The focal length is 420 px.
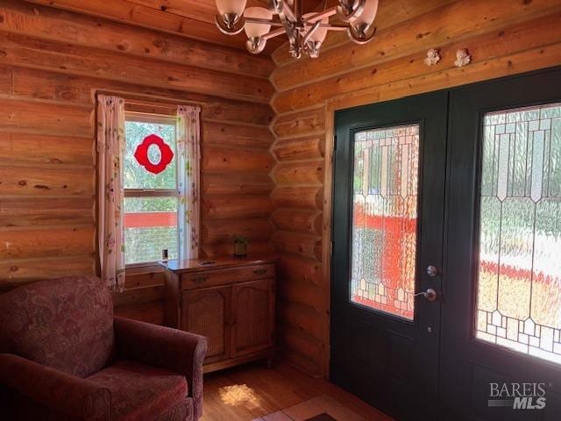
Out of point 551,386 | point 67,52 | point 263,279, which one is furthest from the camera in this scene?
point 263,279

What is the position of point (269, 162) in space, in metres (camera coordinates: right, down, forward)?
(-0.11, -0.46, 4.05)

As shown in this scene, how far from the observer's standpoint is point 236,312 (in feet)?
11.3

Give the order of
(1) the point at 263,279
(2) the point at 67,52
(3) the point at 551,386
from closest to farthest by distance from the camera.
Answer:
(3) the point at 551,386 → (2) the point at 67,52 → (1) the point at 263,279

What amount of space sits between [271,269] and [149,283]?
1.01 m

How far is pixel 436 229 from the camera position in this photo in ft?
8.34

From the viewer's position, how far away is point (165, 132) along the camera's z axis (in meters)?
3.51

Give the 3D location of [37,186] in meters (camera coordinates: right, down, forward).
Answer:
(-1.69, -0.17, 2.91)

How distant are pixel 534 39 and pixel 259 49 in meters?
1.37

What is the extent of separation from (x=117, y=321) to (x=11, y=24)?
206 cm

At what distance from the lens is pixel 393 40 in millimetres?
2775

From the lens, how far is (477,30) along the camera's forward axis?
2.32 m

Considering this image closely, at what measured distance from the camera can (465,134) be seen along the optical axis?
238 centimetres

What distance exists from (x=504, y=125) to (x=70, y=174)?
2.83 m

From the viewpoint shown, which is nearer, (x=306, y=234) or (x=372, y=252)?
(x=372, y=252)

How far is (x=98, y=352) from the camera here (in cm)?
256

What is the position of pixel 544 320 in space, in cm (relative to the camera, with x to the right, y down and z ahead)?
(132, 55, 210)

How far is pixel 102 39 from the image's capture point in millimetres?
3066

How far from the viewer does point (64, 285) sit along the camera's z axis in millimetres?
2582

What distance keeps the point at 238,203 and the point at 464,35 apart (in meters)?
2.26

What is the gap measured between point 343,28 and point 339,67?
4.68ft

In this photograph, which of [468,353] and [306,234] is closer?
[468,353]

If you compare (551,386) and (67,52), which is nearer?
(551,386)
